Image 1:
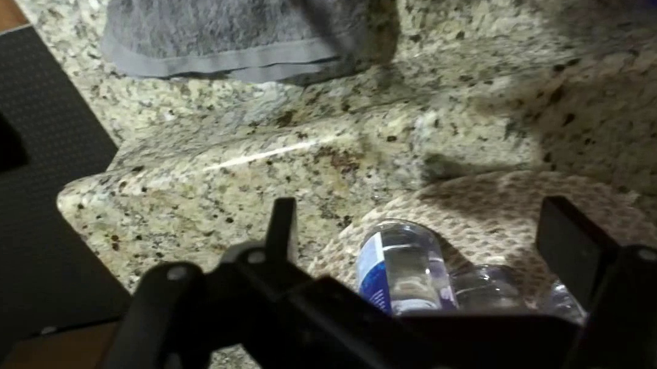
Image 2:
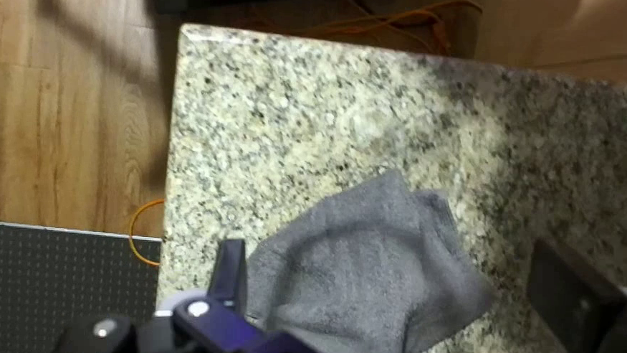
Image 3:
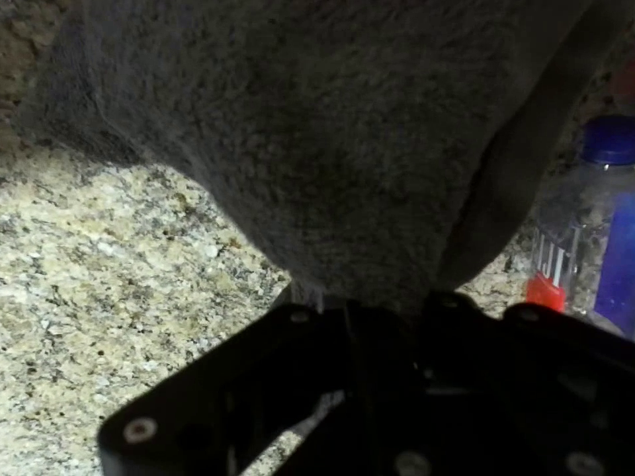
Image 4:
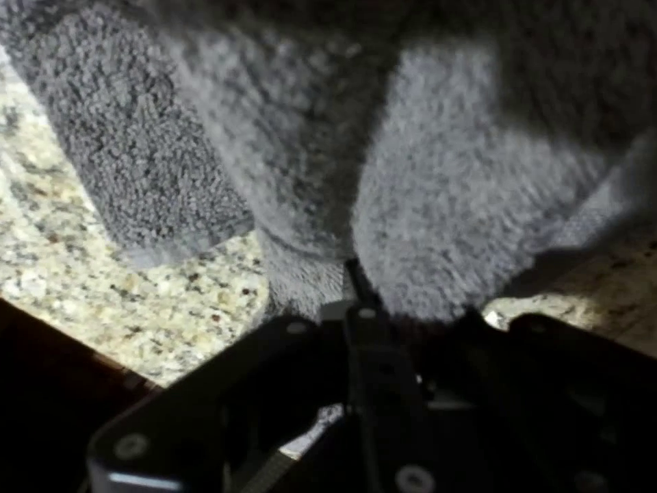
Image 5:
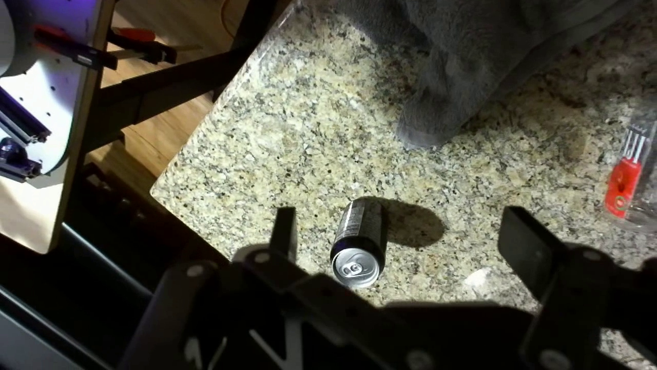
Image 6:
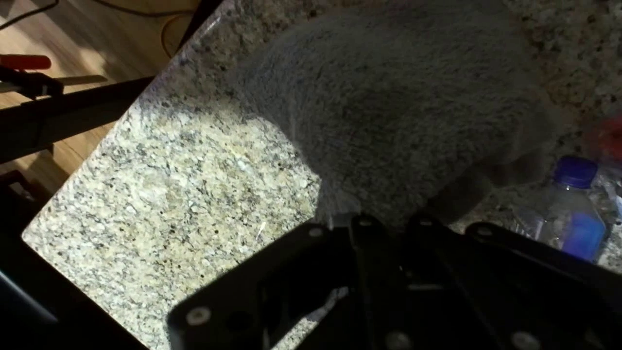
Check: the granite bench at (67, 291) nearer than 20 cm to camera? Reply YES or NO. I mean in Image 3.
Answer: NO
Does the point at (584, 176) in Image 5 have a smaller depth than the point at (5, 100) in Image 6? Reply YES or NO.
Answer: YES
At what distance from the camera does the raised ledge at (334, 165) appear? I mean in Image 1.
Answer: ~35.0 cm
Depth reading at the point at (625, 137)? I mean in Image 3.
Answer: ~28.9 cm
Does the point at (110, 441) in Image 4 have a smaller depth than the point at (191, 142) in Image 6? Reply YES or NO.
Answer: YES
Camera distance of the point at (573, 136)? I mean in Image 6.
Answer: ~35.3 cm
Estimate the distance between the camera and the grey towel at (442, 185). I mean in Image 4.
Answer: ~11.8 cm
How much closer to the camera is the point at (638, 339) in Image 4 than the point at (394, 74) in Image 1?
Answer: 17.7 cm
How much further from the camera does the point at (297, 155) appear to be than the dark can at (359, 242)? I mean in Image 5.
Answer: ~9.3 cm
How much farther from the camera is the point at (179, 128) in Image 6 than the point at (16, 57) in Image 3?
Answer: 13.2 cm
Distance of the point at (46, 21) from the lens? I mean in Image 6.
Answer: ~128.2 cm
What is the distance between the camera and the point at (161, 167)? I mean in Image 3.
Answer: ~31.6 cm
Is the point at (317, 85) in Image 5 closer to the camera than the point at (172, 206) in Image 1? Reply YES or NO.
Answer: NO
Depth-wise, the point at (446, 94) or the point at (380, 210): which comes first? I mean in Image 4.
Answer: The point at (446, 94)
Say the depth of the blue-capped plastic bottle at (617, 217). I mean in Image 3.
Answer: ~32.0 cm
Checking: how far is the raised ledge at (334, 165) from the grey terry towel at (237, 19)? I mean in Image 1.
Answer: ~12.8 cm
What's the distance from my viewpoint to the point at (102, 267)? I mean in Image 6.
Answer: ~49.8 cm
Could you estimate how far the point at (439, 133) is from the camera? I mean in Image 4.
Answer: ~11.3 cm
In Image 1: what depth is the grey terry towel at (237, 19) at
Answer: ~30.1 cm
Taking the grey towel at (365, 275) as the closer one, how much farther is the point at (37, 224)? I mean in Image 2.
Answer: ~88.0 cm
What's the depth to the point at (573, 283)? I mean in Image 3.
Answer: ~33.2 cm
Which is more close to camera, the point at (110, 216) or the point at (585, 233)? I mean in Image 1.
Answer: The point at (585, 233)
